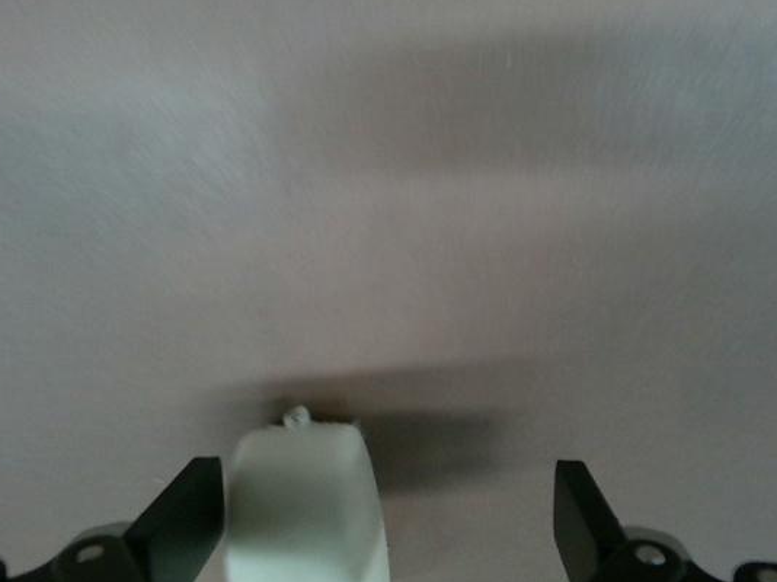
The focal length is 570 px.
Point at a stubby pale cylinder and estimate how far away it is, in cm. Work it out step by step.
Position in the image: (307, 560)
Edges: (227, 523), (381, 523)
Size in pixels = 381 − 227 = 154 px
True size ≈ 4.0 cm
Depth = focal length × true size / size in pixels = 570 × 4.0 / 154 = 14.8 cm
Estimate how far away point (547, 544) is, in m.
0.180
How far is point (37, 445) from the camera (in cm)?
16.8
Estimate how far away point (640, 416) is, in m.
0.168
